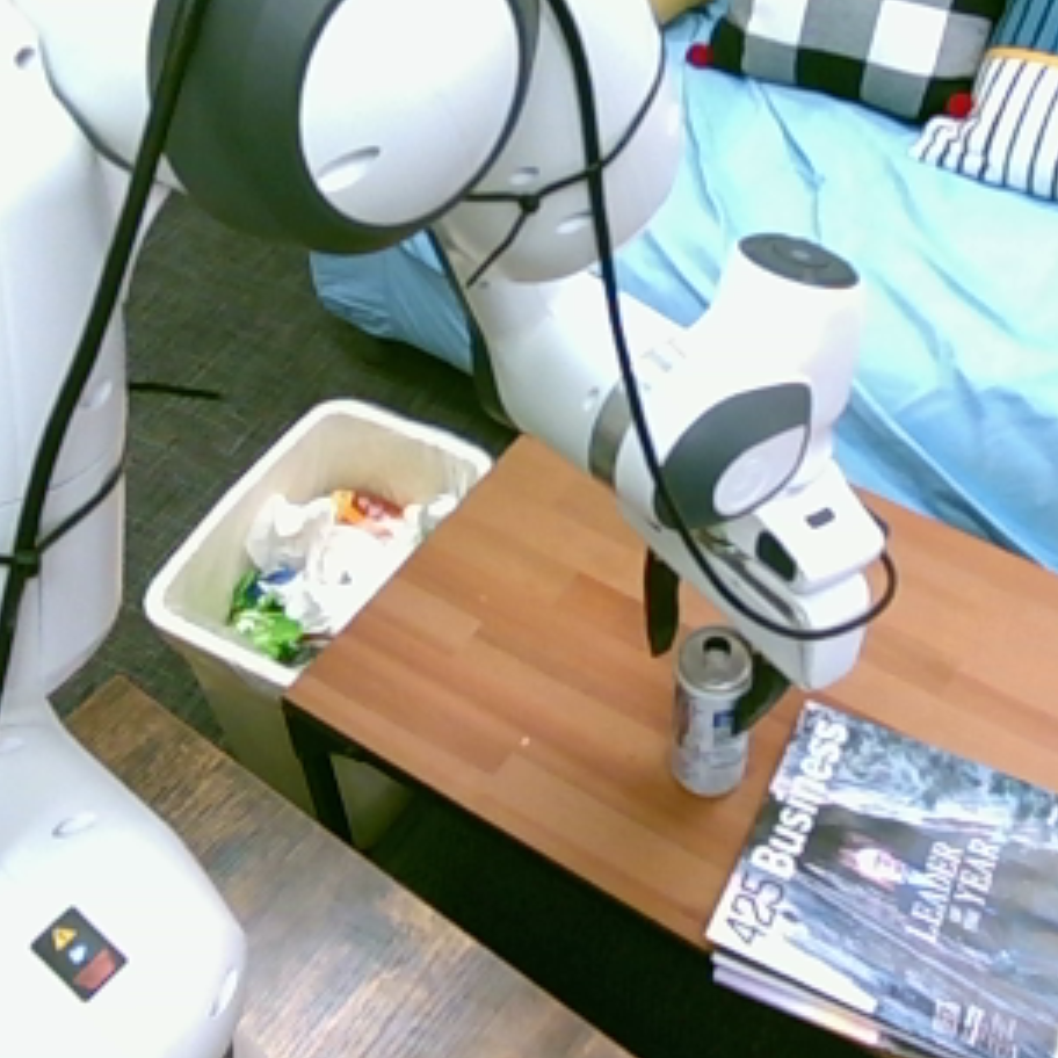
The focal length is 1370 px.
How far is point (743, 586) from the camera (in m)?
0.85
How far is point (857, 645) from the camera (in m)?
0.82
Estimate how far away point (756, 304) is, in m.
0.71
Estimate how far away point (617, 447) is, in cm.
70.2
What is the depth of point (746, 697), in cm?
89.7
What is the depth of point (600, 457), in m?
0.71
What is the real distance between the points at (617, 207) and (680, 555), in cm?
41.9
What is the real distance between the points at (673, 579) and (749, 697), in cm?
9.4
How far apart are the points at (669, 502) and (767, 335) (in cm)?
10.0
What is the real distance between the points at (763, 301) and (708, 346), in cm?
3.9
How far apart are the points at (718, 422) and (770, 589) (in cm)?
18.5
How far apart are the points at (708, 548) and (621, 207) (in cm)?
39.3
